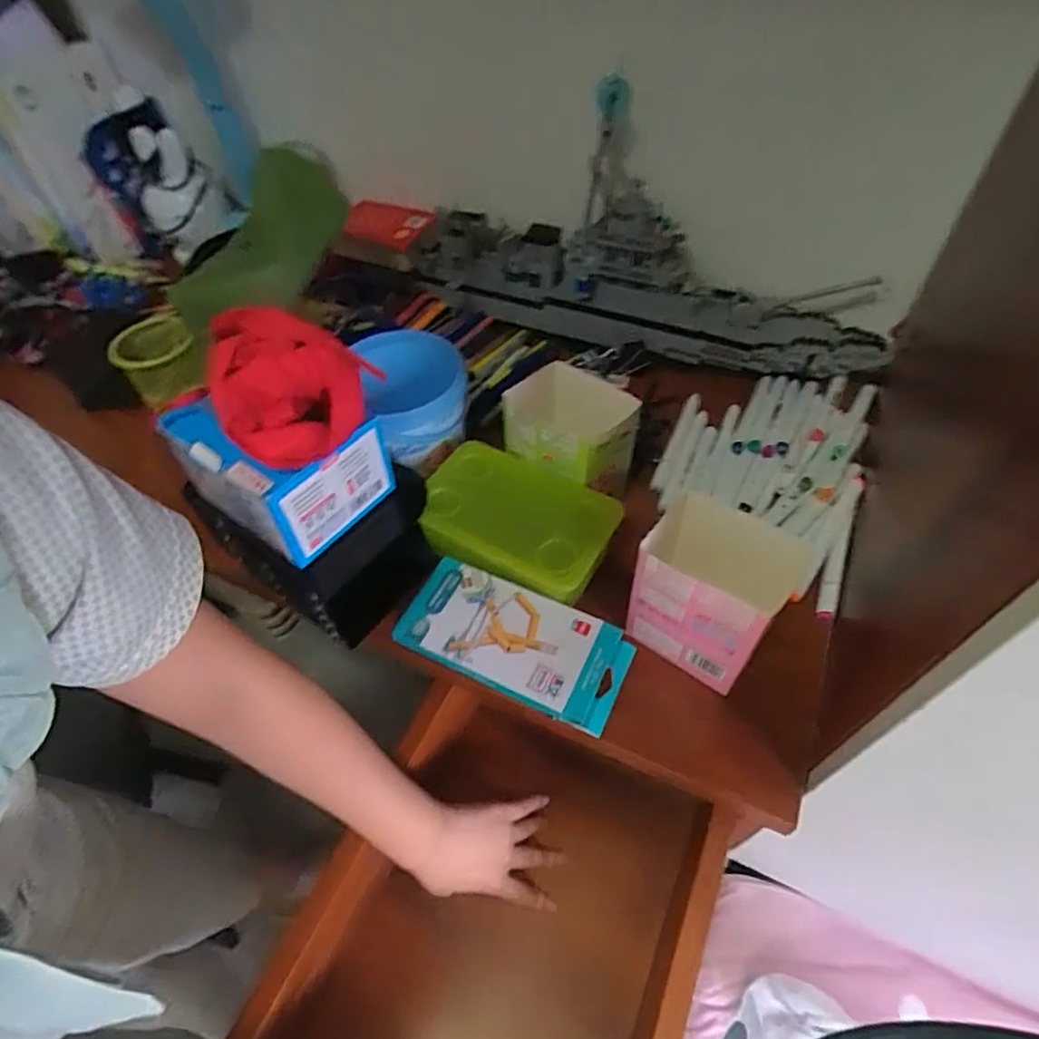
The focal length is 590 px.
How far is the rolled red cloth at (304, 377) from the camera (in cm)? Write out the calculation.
Edges: (205, 374), (382, 375)
Actual size across the view ≈ 12.1 cm
Apparent size = √((382 - 205)² + (375 - 374)²) = 177 px
Depth = focal length · actual size / apparent size = 590 · 12.1 / 177 = 40.3 cm
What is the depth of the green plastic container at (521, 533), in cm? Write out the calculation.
Edges: (426, 482), (604, 553)
Actual size across the view ≈ 16.8 cm
Apparent size = √((604 - 426)² + (553 - 482)²) = 192 px
Depth = focal length · actual size / apparent size = 590 · 16.8 / 192 = 51.6 cm
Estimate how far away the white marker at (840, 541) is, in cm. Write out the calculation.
Edges: (854, 477), (824, 618)
Actual size across the view ≈ 13.5 cm
Apparent size = √((854 - 824)² + (618 - 477)²) = 144 px
Depth = focal length · actual size / apparent size = 590 · 13.5 / 144 = 55.3 cm
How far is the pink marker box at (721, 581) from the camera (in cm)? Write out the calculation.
Edges: (754, 515), (663, 658)
Actual size across the view ≈ 12.9 cm
Apparent size = √((754 - 663)² + (658 - 515)²) = 169 px
Depth = focal length · actual size / apparent size = 590 · 12.9 / 169 = 45.0 cm
